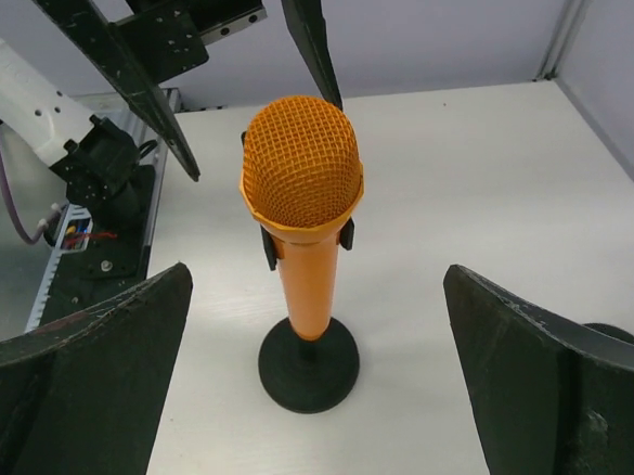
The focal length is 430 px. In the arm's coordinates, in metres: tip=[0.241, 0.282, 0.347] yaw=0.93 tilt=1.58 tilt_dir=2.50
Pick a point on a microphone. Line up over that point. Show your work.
Microphone: at (301, 179)
Going straight down, the gripper lands at: (316, 464)
Error right in the picture ≈ -0.006 m
Error up in the picture ≈ 0.022 m
Picture right, in the arm's axes = (cos(yaw), sin(yaw)) = (cos(0.93), sin(0.93)) = (0.598, 0.802)
Picture up, in the arm's axes = (-sin(yaw), cos(yaw)) = (-0.802, 0.598)
Move = error right * picture right + error up * picture up = -0.006 * (0.598, 0.802) + 0.022 * (-0.802, 0.598) = (-0.021, 0.008) m
Goal = tip + move = (0.241, 0.282) + (-0.021, 0.008) = (0.220, 0.290) m
Length of the move = sqrt((-0.021)^2 + 0.008^2) = 0.022 m
Lined up before the move (within 0.02 m)? 0.022 >= 0.02, so no
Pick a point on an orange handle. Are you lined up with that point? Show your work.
Orange handle: at (306, 264)
Going straight down, the gripper lands at: (316, 464)
Error right in the picture ≈ -0.006 m
Error up in the picture ≈ 0.034 m
Picture right, in the arm's axes = (cos(yaw), sin(yaw)) = (cos(0.93), sin(0.93)) = (0.598, 0.802)
Picture up, in the arm's axes = (-sin(yaw), cos(yaw)) = (-0.802, 0.598)
Move = error right * picture right + error up * picture up = -0.006 * (0.598, 0.802) + 0.034 * (-0.802, 0.598) = (-0.031, 0.016) m
Goal = tip + move = (0.241, 0.282) + (-0.031, 0.016) = (0.210, 0.298) m
Length of the move = sqrt((-0.031)^2 + 0.016^2) = 0.035 m
Lined up (within 0.02 m)? 0.035 >= 0.02, so no
